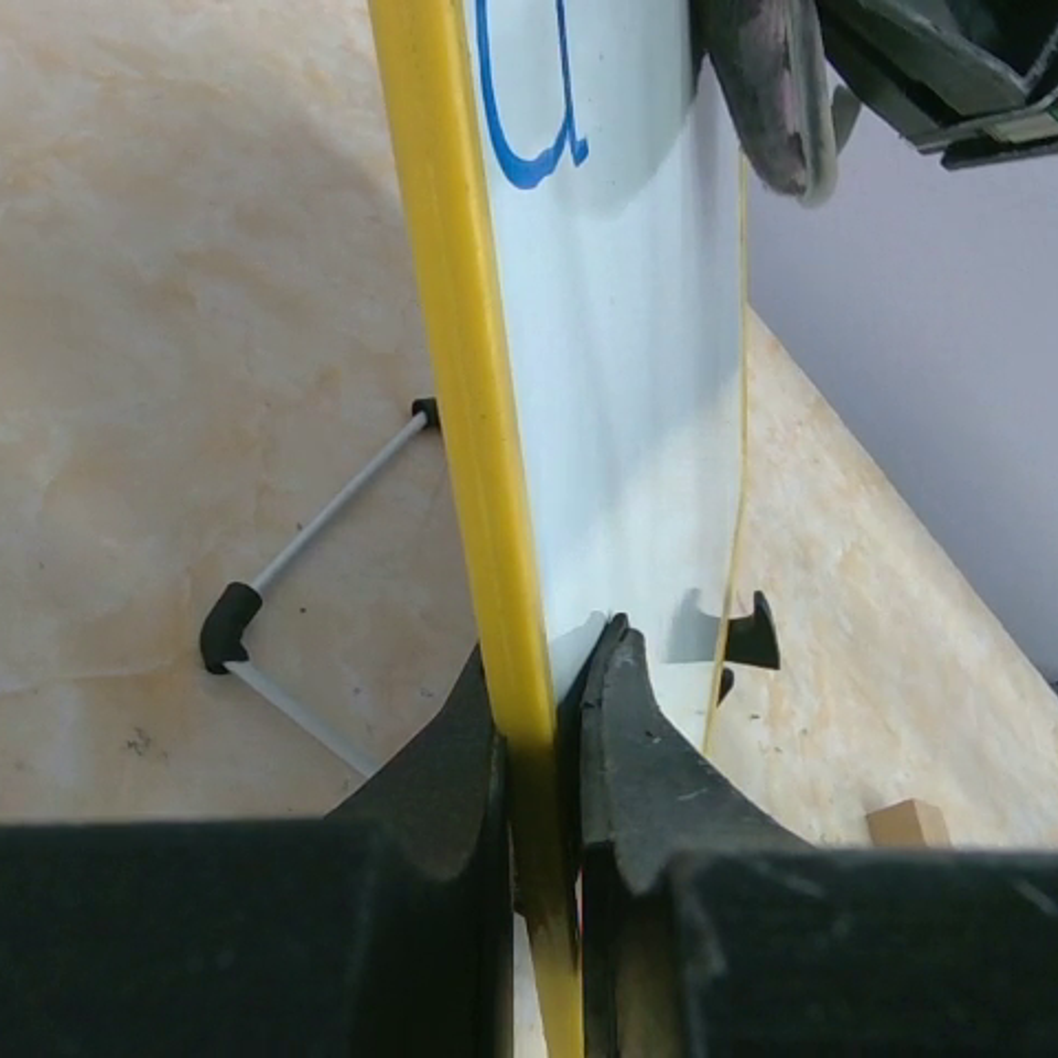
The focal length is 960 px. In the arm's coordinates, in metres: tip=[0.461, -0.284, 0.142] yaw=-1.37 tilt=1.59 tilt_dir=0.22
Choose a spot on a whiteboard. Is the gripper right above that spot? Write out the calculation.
Whiteboard: at (602, 126)
Going straight down, the gripper lands at: (551, 652)
Gap right in the image ≈ -0.033 m (measured parallel to the ground, though from here the point appears right of the landing spot)
Gap up in the image ≈ 0.044 m
Image right, in the arm's axes = (cos(yaw), sin(yaw)) = (cos(-1.37), sin(-1.37)) = (0.199, -0.980)
Image up, in the arm's axes = (-sin(yaw), cos(yaw)) = (0.980, 0.199)
Move = gap right × image right + gap up × image up = -0.033 × (0.199, -0.980) + 0.044 × (0.980, 0.199) = (0.037, 0.041) m
New position = tip + move = (0.461, -0.284) + (0.037, 0.041) = (0.498, -0.243) m
Length of the move = √(0.037² + 0.041²) = 0.055 m
Lined up (within 0.02 m)? 0.055 ≥ 0.02, so no
